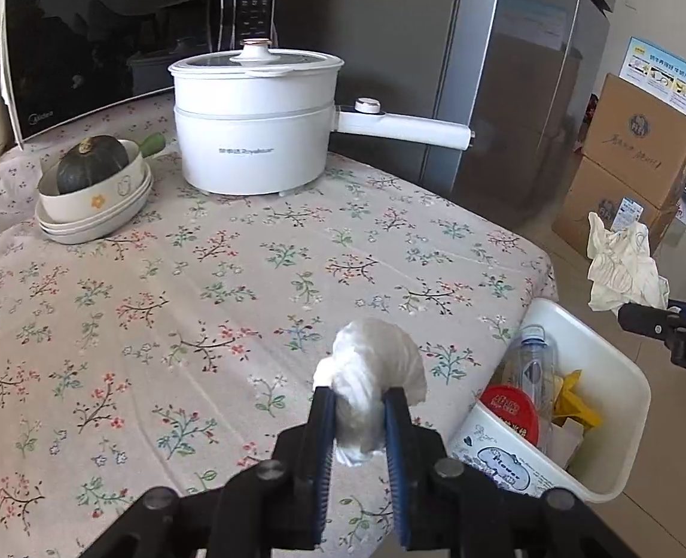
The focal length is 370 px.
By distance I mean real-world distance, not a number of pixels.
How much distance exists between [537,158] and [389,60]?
1.574 feet

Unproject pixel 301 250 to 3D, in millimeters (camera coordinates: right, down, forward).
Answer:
(-42, -29, 375)

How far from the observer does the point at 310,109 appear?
39.4 centimetres

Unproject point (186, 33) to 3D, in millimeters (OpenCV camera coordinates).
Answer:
(-242, -380, 436)

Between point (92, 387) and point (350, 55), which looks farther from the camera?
point (350, 55)

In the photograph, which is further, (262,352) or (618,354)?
(618,354)

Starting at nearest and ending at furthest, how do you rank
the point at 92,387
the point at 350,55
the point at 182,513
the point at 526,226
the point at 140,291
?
the point at 182,513 → the point at 92,387 → the point at 140,291 → the point at 350,55 → the point at 526,226

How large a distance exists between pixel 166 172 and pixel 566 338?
608 millimetres

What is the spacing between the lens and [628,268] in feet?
0.69

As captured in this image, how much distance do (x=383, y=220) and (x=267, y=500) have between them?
0.39 m

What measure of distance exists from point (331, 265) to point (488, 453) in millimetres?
251

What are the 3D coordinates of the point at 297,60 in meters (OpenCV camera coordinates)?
(-0.060, -0.278, 0.406)

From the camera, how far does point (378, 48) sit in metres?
0.56

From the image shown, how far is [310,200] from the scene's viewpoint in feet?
1.49

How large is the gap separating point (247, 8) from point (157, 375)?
54.2 cm

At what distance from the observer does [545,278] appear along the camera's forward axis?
16.33 inches

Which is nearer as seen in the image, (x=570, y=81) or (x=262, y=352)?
(x=262, y=352)

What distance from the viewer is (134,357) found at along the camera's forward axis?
256 mm

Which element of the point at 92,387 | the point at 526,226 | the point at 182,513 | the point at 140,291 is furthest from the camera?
the point at 526,226

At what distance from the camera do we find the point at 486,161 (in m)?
0.61

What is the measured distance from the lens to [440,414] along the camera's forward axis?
9.51 inches

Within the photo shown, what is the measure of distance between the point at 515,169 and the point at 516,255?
41.9 centimetres

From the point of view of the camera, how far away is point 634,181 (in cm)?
76.7
